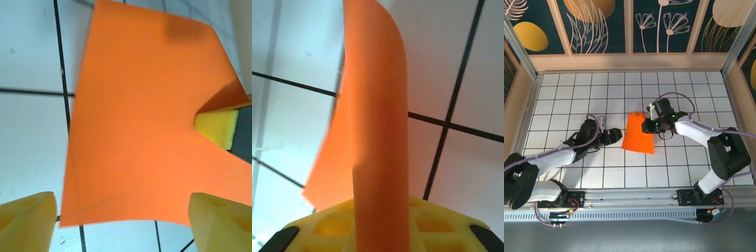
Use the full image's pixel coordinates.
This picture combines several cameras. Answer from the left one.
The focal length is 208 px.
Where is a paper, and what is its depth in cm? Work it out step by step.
Pixel: (140, 121)
Endpoints: (164, 220), (185, 18)
Size in the image = sqrt((185 - 164)^2 + (220 - 18)^2) = 203 px
True size: about 19.1 cm
Depth = focal length * true size / size in the image = 208 * 19.1 / 203 = 19.6 cm
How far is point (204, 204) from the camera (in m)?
0.080
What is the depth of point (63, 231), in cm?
16.3
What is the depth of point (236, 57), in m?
0.606
